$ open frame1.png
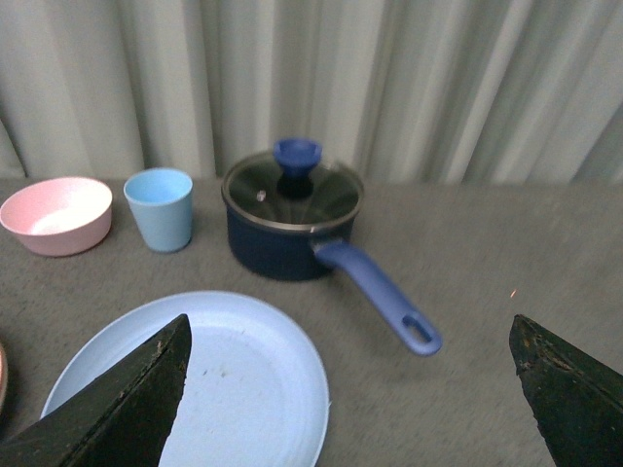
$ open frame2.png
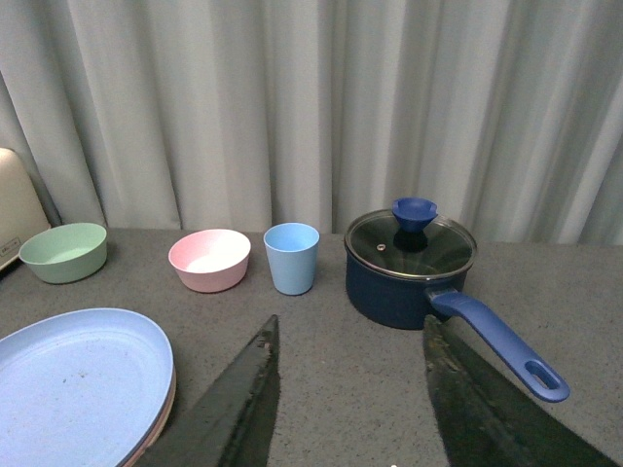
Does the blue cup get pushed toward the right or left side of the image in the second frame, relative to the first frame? right
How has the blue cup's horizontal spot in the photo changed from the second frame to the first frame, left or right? left
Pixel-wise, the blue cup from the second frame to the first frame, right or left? left
